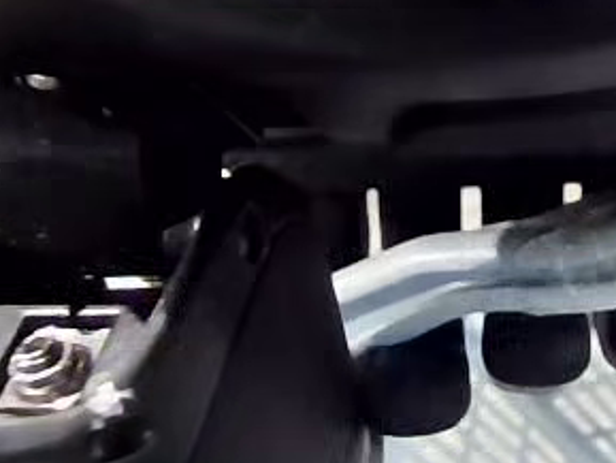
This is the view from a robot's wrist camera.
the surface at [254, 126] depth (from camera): 66 millimetres
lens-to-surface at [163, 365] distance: 54 millimetres
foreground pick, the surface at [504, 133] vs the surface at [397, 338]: the surface at [504, 133]
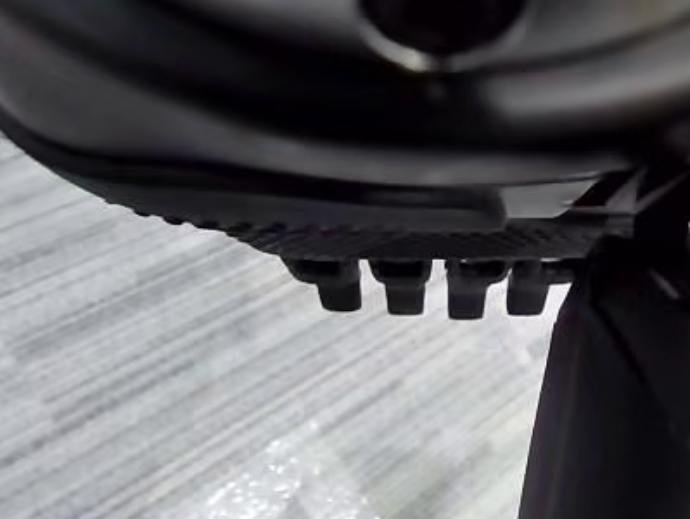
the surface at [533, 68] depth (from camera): 48 millimetres
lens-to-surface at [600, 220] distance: 62 millimetres
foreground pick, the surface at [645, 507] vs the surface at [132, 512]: the surface at [645, 507]
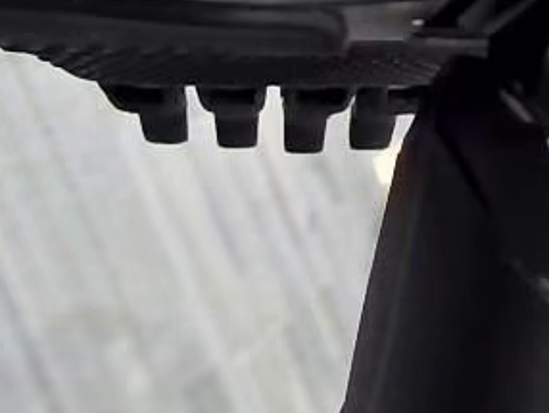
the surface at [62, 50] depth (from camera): 72 millimetres
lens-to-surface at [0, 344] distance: 653 millimetres
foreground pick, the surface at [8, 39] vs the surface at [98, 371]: the surface at [8, 39]
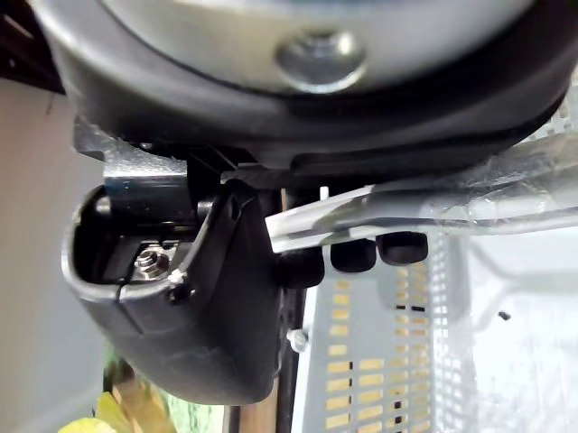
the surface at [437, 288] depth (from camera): 332 millimetres
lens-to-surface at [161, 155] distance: 61 millimetres
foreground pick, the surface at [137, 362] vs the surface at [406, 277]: the surface at [137, 362]
